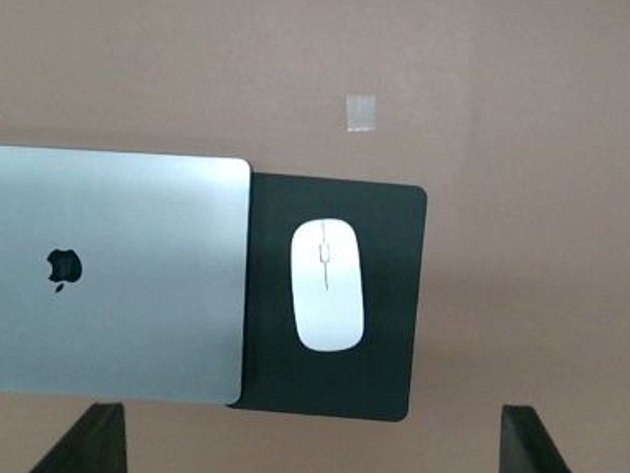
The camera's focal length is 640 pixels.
Operator: For a viewer looking at a mirror reflection of this photo, which item sits on the left-hand side, the white mouse or the silver laptop?
Robot: the white mouse
Operator: For a product photo, which of the white mouse or the silver laptop would fit in the smaller light tent?
Robot: the white mouse
Operator: Which of the silver laptop or the white mouse would throw a shadow covering more area if both stood equally far from a single light?
Robot: the silver laptop
Operator: Which is horizontally closer to the image's left edge, the white mouse or the silver laptop?
Robot: the silver laptop
